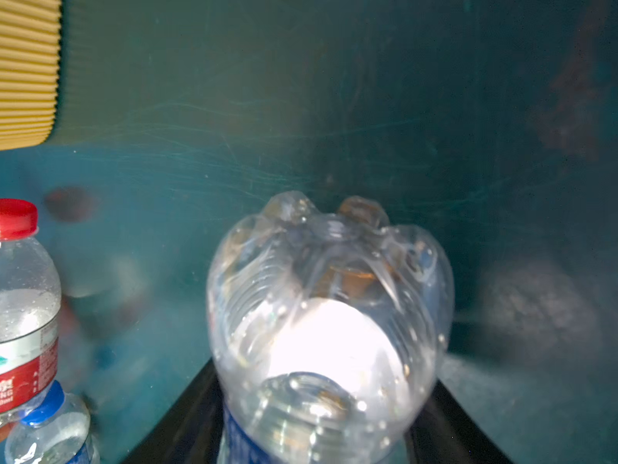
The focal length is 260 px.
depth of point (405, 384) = 6.8 centimetres
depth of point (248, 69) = 9.5 centimetres
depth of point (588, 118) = 6.4 centimetres
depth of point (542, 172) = 7.1 centimetres
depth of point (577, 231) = 7.3 centimetres
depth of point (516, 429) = 10.0 centimetres
